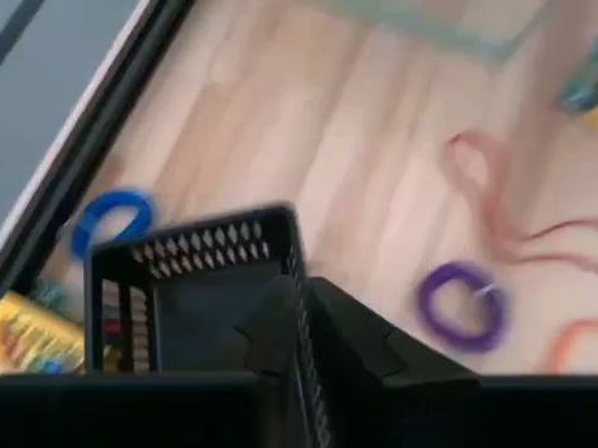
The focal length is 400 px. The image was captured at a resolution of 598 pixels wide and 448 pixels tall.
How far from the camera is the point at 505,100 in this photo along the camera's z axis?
11.45 inches

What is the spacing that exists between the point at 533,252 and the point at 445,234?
5.5cm

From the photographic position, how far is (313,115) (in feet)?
0.93

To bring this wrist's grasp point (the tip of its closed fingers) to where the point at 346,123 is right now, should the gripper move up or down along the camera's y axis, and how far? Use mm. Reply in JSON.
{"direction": "up", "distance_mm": 89}

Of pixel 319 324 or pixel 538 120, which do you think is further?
pixel 538 120

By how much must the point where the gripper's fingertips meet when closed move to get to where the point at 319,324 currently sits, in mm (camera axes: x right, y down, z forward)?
(3, 2, -21)

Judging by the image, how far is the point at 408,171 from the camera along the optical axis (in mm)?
275

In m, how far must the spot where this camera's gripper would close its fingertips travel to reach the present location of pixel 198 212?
0.17

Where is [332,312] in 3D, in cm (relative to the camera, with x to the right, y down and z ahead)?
(0.6, 1.8, 8.2)

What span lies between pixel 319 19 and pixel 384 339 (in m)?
0.29

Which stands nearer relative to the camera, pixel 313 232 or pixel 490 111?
pixel 313 232

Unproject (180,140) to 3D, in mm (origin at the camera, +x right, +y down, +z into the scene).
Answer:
(-84, -59, 277)

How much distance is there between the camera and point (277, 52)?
0.975ft

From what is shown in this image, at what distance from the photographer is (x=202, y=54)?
0.30m

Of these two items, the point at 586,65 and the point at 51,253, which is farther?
the point at 586,65

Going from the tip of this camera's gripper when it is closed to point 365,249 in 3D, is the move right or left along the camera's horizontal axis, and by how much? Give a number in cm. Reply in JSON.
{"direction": "right", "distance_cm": 4.1}

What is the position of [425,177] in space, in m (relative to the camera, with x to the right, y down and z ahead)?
(0.083, -0.031, 0.274)

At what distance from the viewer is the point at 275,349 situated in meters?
0.07

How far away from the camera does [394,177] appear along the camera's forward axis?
27.4 cm

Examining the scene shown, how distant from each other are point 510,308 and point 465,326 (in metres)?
0.03

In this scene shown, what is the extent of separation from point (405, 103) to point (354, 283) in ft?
0.43

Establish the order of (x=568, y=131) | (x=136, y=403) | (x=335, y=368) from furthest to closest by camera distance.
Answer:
1. (x=568, y=131)
2. (x=335, y=368)
3. (x=136, y=403)

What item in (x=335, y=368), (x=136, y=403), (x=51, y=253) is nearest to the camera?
(x=136, y=403)

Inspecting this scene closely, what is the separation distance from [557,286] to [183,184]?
0.24 meters

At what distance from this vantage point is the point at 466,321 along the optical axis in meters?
0.25

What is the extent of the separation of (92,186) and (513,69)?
306 millimetres

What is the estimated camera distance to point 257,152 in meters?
0.28
